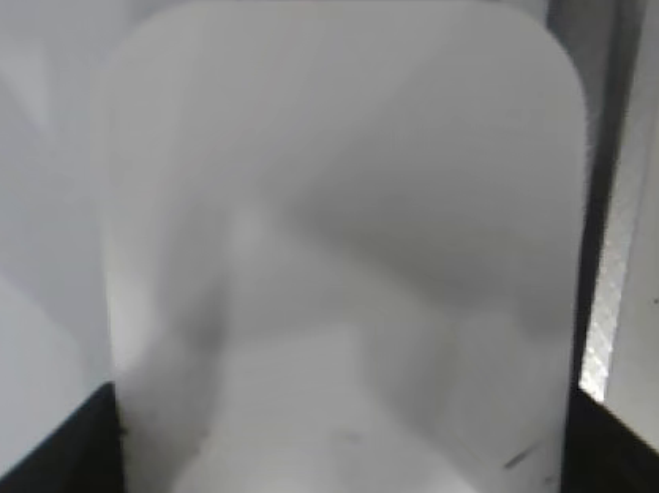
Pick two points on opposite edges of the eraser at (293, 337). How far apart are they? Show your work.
Real size ≈ 6.0 cm
Opposite edges: (111, 337), (571, 337)
Apparent size = 571 - 111 = 460 px
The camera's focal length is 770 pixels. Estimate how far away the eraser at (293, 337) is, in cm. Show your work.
Depth = focal length * real size / apparent size = 770 * 6.0 / 460 = 10.0 cm
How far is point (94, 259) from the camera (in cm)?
13.4
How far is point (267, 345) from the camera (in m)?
0.10
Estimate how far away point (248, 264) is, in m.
0.10
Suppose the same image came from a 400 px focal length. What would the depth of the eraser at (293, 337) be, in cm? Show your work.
Depth = focal length * real size / apparent size = 400 * 6.0 / 460 = 5.2 cm
